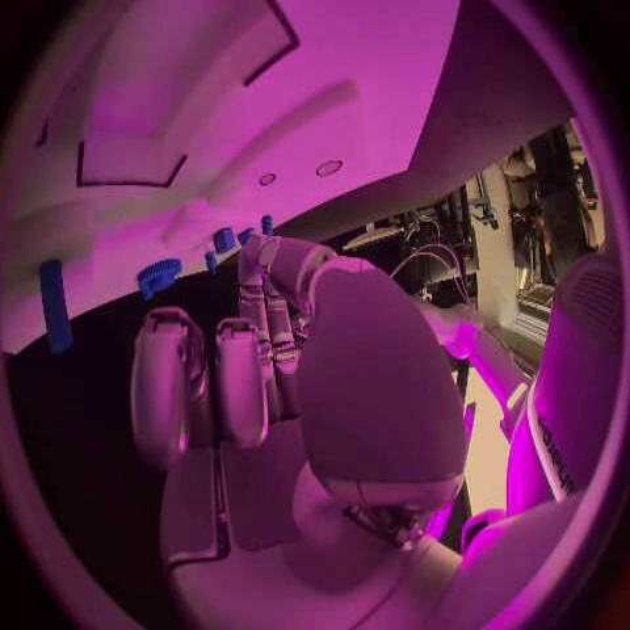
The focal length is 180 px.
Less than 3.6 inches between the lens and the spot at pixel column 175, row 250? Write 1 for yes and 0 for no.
0
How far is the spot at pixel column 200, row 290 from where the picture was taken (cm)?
About 32.7 centimeters from the camera.
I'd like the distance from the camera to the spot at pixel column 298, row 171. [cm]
Estimated at 11.4 centimeters.
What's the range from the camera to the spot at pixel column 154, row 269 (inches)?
The depth is 6.1 inches.
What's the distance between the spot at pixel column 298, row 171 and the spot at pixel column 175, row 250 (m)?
Around 0.146 meters.
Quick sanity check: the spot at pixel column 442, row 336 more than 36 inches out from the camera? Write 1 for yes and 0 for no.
0
